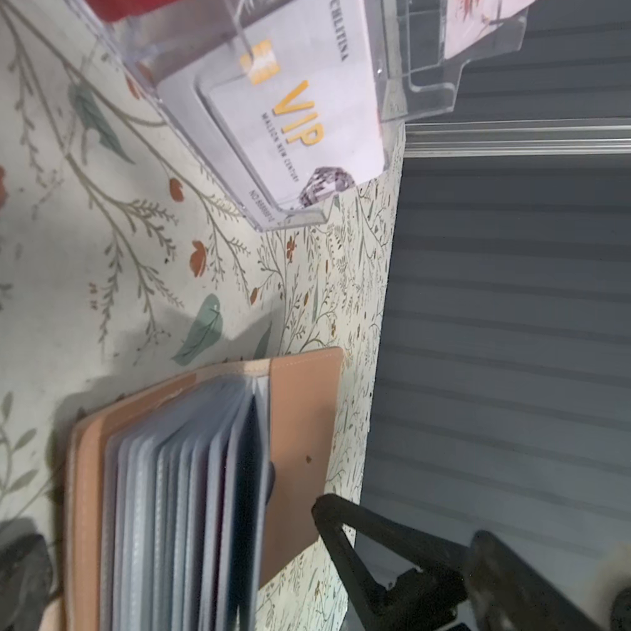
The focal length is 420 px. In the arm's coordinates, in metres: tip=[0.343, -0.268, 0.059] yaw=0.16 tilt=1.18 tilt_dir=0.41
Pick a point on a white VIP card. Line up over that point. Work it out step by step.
White VIP card: pixel (294, 113)
Going straight down, the gripper lands at: (167, 531)
Gap right in the image ~ 0.059 m
Gap up in the image ~ 0.098 m
Image right, in the arm's axes = (cos(yaw), sin(yaw)) = (cos(0.16), sin(0.16)) = (0.987, 0.159)
Image up, in the arm's axes = (-sin(yaw), cos(yaw)) = (-0.159, 0.987)
Move = gap right * image right + gap up * image up = 0.059 * (0.987, 0.159) + 0.098 * (-0.159, 0.987) = (0.043, 0.106) m
Goal = tip + move = (0.343, -0.268) + (0.043, 0.106) = (0.386, -0.162) m
Distance to move = sqrt(0.043**2 + 0.106**2) = 0.114 m
Lined up before the move (within 0.02 m)? 0.114 >= 0.02, so no
